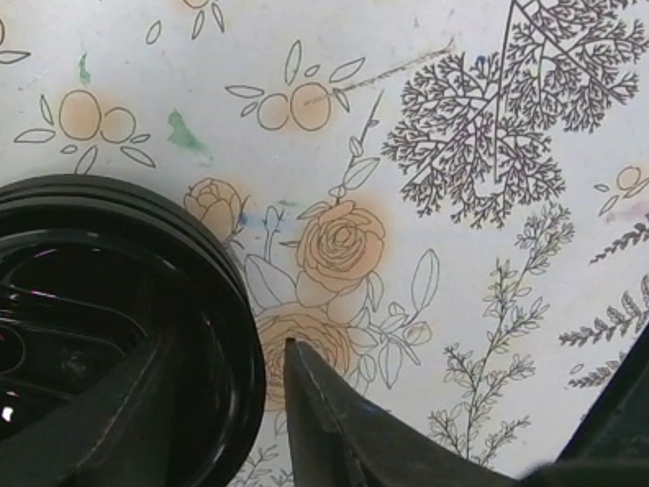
**How far is pixel [567, 123] beyond pixel [123, 77] as seen from the camera? (in inches)**
1.4

**Pixel [410, 61] is how far from the camera? (in inches)**
7.0

**Depth comparison between pixel [4, 222] and pixel [295, 51]: which is farther?**
pixel [295, 51]

**please estimate depth for pixel [371, 46]
(in inches)**
6.9

**Estimate depth: pixel [195, 143]. (in inches)**
6.8

